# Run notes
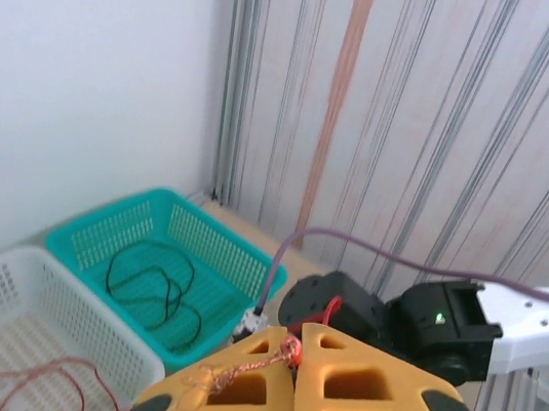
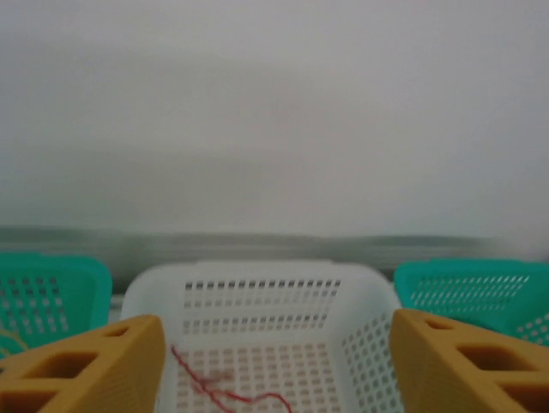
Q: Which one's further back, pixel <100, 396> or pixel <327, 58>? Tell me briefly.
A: That would be pixel <327, 58>.
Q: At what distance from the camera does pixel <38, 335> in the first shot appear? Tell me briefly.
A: Looks like 64.3cm.
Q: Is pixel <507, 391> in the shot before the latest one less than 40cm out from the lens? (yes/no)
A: no
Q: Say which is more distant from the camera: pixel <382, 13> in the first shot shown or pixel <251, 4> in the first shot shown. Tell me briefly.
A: Pixel <251, 4> in the first shot shown is further.
